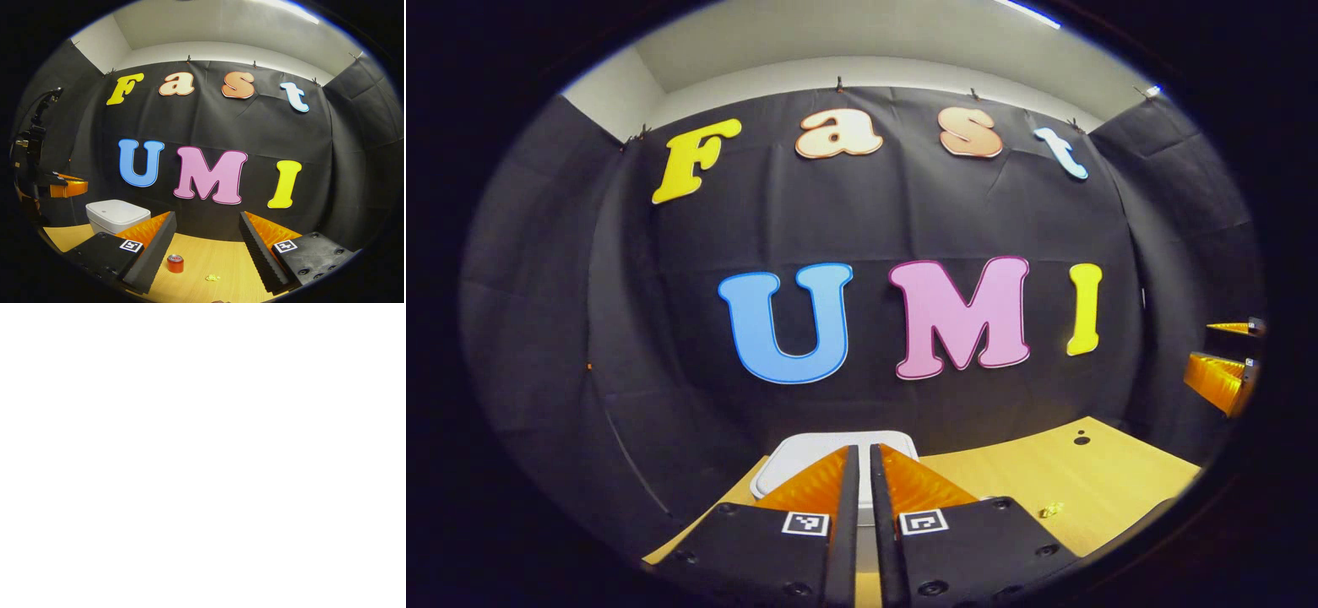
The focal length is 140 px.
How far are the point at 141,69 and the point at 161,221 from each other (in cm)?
123.8

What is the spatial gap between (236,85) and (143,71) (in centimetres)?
76.1

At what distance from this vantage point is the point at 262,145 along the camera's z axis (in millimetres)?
685

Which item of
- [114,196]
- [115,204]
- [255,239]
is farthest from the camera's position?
[114,196]

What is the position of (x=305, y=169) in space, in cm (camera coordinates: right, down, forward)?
(63.2, 11.8, 63.7)

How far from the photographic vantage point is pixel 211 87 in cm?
79.8

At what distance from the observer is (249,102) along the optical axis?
0.751 meters

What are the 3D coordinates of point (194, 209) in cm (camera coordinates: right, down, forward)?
(-4.3, 37.8, 70.7)

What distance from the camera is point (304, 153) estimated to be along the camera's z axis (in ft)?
2.131

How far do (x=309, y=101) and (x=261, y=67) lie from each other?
493 millimetres

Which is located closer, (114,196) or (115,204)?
(115,204)

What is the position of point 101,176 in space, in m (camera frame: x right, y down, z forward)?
(-0.751, 0.205, 0.790)

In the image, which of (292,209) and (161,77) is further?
(161,77)

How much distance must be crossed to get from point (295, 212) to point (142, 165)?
1.016 m

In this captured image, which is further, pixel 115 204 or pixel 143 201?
pixel 143 201

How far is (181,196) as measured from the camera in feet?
2.340

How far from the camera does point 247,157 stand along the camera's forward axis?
684mm

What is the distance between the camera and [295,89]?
29.73 inches

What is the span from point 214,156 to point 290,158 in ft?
1.461

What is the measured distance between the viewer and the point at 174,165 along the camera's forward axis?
0.737 meters

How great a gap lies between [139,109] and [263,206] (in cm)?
102.9

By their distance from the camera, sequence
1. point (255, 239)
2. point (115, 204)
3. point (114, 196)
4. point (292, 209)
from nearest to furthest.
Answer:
1. point (255, 239)
2. point (115, 204)
3. point (292, 209)
4. point (114, 196)

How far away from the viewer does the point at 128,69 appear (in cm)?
86.7
